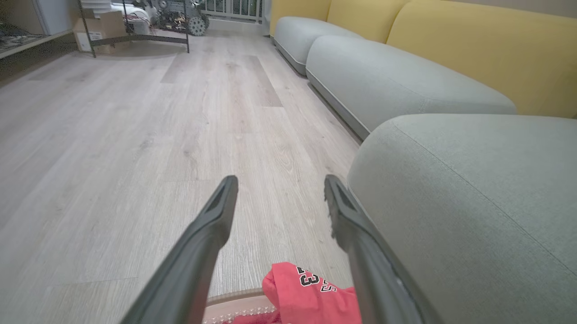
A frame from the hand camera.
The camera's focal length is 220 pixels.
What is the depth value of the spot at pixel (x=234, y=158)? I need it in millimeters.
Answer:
860 mm or so.
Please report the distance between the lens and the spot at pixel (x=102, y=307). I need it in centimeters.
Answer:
Estimated at 42.1 cm.
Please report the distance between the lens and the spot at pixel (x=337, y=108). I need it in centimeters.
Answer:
Depth: 122.1 cm.
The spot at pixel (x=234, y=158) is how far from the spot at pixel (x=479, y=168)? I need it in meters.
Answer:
0.728 m or so.
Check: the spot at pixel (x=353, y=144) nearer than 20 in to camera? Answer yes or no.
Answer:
no
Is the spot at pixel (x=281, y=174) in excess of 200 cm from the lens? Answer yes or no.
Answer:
no
